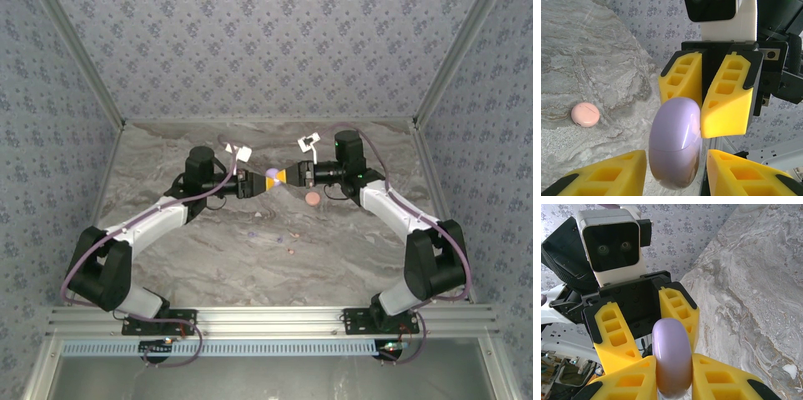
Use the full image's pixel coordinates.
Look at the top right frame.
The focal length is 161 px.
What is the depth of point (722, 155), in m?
0.079
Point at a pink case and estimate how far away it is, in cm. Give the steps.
Pixel: (585, 114)
Edge pixels: (585, 102), (585, 127)
Span in pixels = 127 − 102 = 25 px
Actual span ≈ 4.8 cm
Distance = focal length × actual span / span in pixels = 161 × 4.8 / 25 = 30.9 cm
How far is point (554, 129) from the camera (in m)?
0.264
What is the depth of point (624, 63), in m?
0.496
